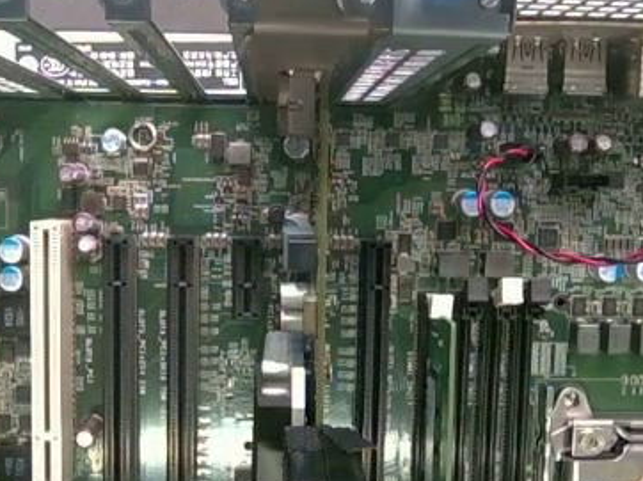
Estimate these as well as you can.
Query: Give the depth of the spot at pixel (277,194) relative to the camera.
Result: 22.6 centimetres, roughly.
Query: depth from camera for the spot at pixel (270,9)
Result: 11.4 centimetres from the camera.
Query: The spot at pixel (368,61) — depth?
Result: Estimated at 14.2 centimetres.
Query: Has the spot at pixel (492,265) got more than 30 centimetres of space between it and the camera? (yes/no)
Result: no
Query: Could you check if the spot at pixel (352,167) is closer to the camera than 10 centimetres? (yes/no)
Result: no
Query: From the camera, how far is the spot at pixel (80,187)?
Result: Roughly 22.1 centimetres from the viewpoint.
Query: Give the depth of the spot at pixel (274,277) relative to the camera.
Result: The camera is 22.7 centimetres from the spot at pixel (274,277).
